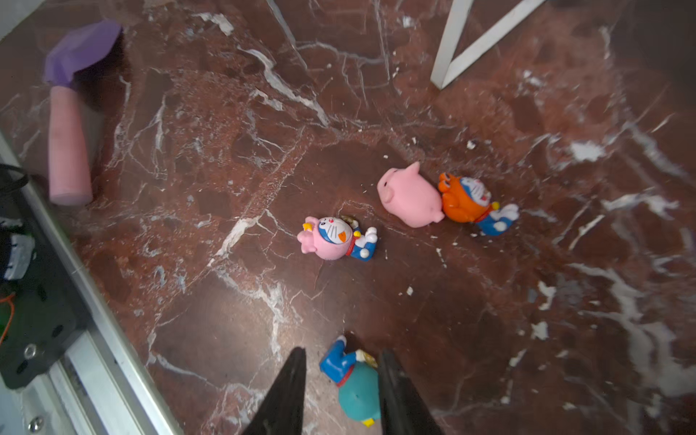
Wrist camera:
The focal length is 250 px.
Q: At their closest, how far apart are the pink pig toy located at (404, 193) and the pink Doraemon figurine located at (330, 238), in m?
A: 0.016
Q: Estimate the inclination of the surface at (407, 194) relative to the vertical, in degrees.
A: 76
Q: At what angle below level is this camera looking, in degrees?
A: 76
